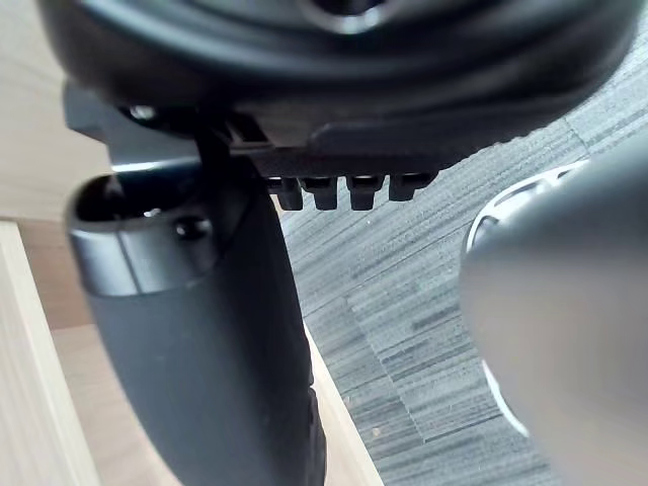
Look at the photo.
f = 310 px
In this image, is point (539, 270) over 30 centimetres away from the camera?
no

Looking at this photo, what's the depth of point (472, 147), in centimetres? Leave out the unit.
6.4

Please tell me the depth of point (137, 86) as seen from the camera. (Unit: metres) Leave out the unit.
0.043

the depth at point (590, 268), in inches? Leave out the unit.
4.7

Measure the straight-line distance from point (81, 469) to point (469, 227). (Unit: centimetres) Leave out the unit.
59.6

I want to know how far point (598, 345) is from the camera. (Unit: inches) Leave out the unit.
5.5

